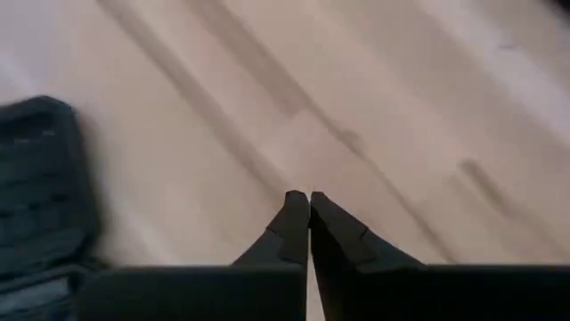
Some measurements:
In the actual world, pixel column 54, row 176 is how far from the case @ column 40, row 193? Tell me briefly.
Answer: approx 1.2 centimeters
For the log: distance between pixel column 199, row 148 and pixel column 485, row 189? Tell me briefly.
Answer: That's roughly 16.0 centimeters.
how far away is the case @ column 40, row 193 from the camera in this shot
Tell me briefly.
Answer: Its depth is about 16.3 centimeters.
Depth reading at pixel column 343, row 158? Tell me briefly.
Answer: Around 16.2 centimeters.
Tell me the distance from the viewpoint to pixel column 199, row 148. Tell me briefly.
Answer: It's about 16.9 centimeters away.
Give me the depth of pixel column 485, row 189. Tell me briefly.
Answer: Somewhere near 15.4 centimeters.
